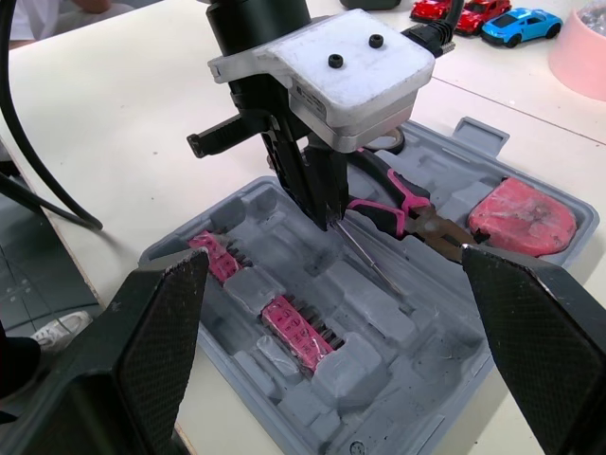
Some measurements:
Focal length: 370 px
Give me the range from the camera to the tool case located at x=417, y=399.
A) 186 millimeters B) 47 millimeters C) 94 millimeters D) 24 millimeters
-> A) 186 millimeters
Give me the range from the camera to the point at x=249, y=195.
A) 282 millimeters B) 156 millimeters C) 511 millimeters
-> A) 282 millimeters
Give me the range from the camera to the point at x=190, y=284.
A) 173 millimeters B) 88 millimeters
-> B) 88 millimeters
